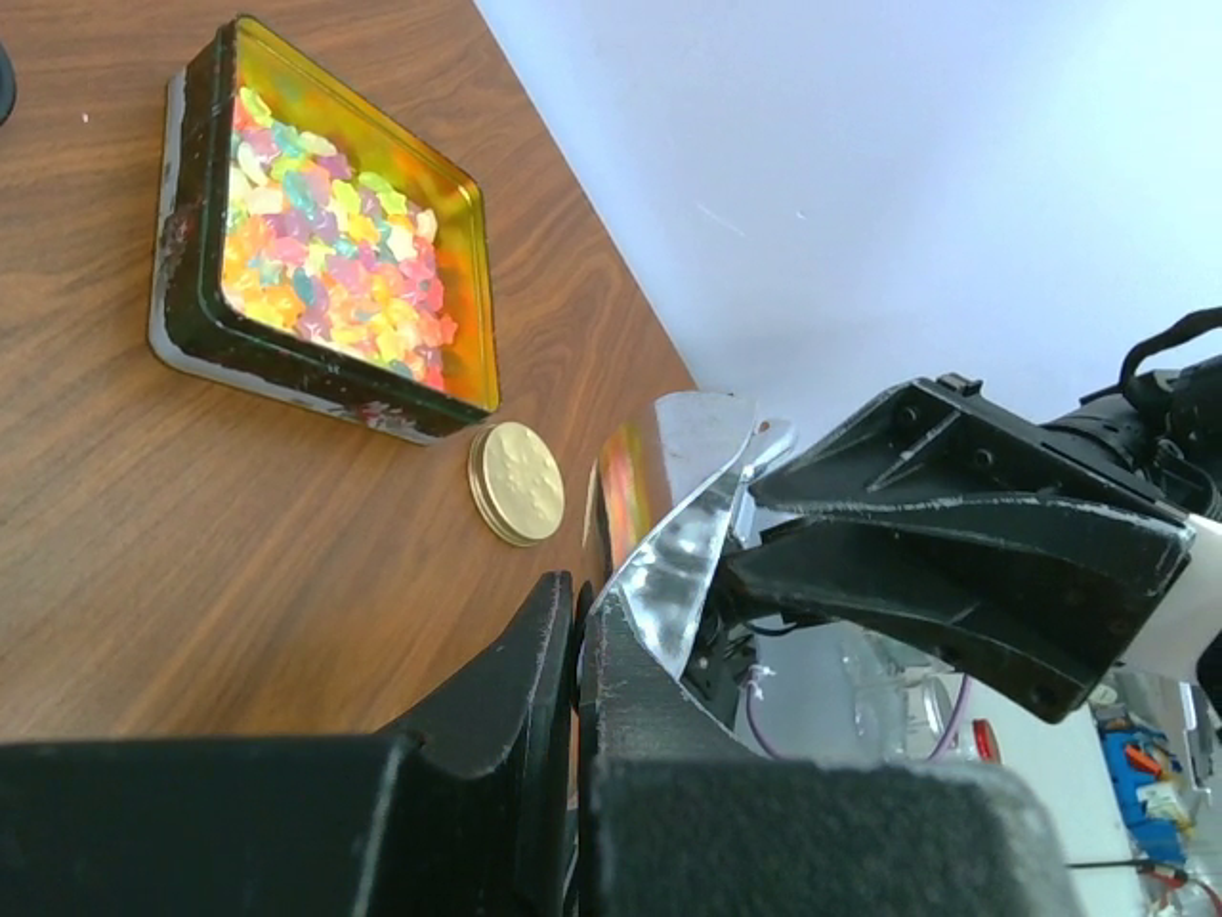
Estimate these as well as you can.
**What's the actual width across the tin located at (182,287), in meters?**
0.188 m

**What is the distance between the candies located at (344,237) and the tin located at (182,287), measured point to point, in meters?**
0.132 m

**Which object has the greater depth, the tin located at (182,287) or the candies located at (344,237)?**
the candies

